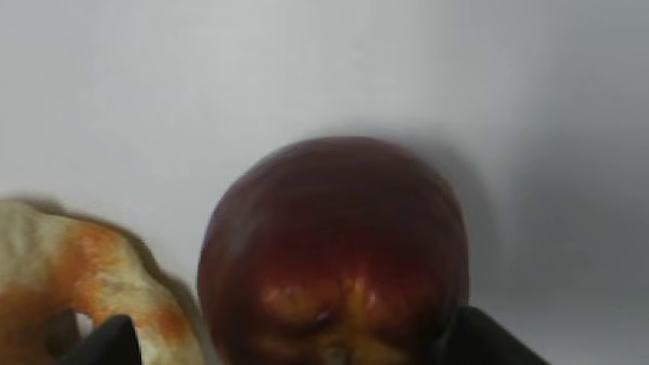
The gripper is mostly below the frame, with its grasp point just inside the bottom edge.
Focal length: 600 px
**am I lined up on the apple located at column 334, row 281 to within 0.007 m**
No.

